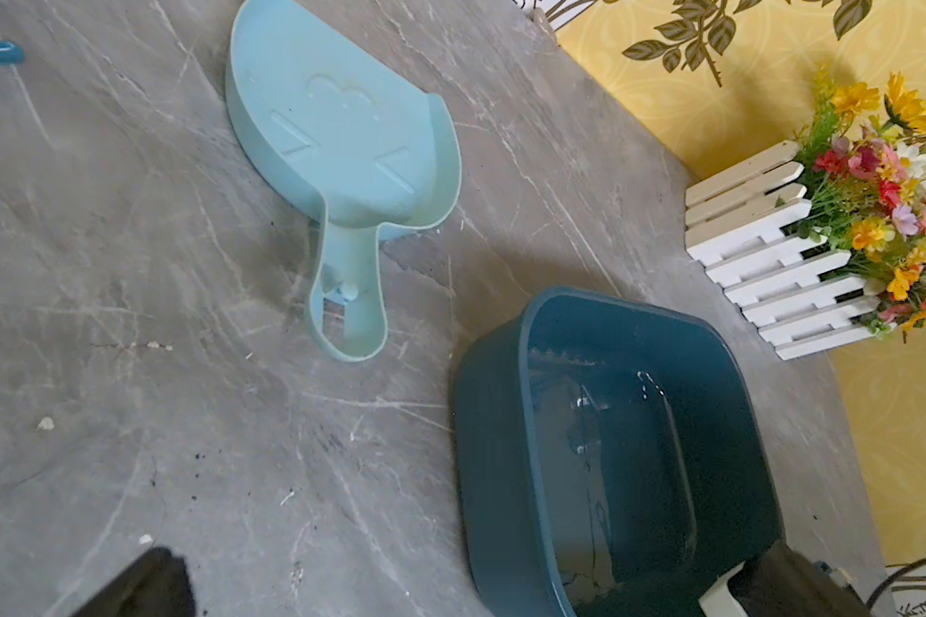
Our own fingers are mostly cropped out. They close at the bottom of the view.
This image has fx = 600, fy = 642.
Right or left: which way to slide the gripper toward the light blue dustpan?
left
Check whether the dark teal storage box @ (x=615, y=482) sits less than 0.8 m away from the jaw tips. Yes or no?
yes
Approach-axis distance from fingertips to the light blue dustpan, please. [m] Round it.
0.27
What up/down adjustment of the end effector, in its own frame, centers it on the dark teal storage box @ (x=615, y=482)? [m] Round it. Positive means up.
-0.22
